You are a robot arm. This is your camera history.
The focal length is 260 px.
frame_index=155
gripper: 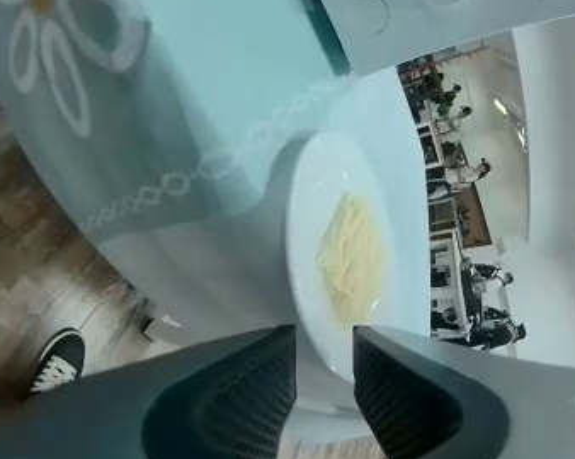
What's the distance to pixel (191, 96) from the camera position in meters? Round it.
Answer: 0.09 meters
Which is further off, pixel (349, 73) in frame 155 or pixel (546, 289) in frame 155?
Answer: pixel (546, 289) in frame 155
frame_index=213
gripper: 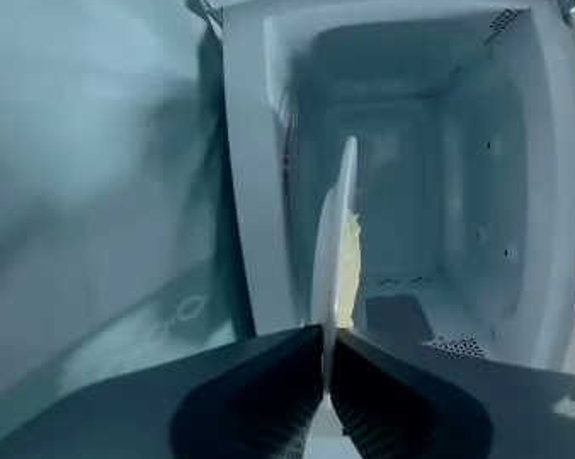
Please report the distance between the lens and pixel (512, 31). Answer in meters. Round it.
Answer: 0.11 meters
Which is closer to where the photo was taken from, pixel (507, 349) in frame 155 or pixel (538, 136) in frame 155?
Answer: pixel (538, 136) in frame 155
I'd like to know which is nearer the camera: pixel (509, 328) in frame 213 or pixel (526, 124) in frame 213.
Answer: pixel (526, 124) in frame 213
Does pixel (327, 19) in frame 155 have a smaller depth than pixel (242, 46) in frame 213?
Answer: no
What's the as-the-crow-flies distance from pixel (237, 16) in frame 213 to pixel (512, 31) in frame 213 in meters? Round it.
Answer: 0.20 meters
